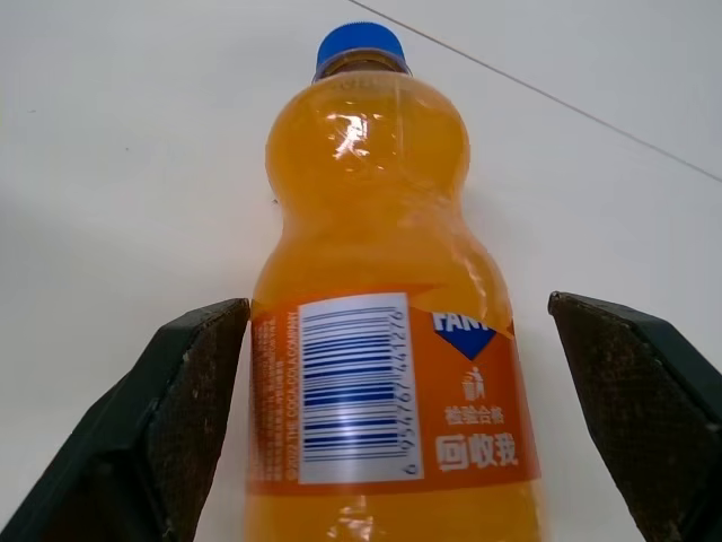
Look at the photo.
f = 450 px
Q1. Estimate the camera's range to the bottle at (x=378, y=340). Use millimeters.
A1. around 79 mm

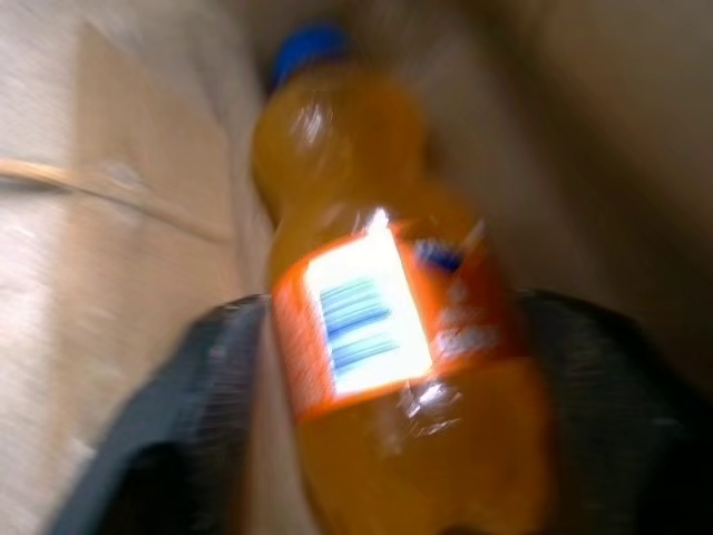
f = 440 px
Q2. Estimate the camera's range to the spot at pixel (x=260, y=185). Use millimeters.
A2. around 114 mm

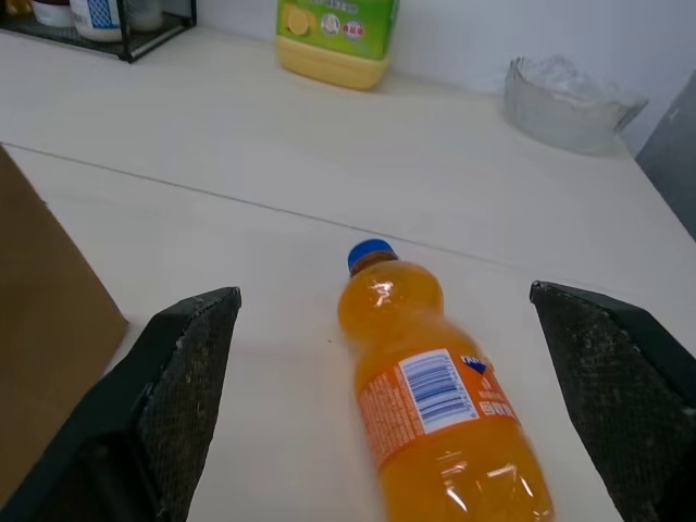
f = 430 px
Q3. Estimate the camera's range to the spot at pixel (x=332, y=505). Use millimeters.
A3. around 170 mm

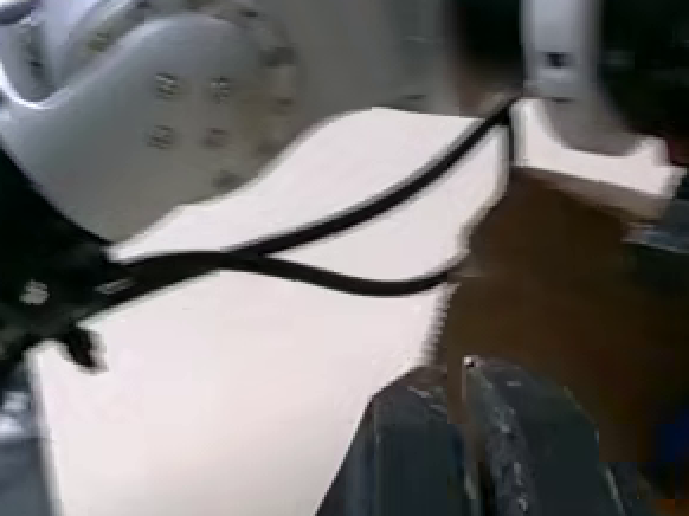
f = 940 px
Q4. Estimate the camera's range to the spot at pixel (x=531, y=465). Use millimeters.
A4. around 71 mm

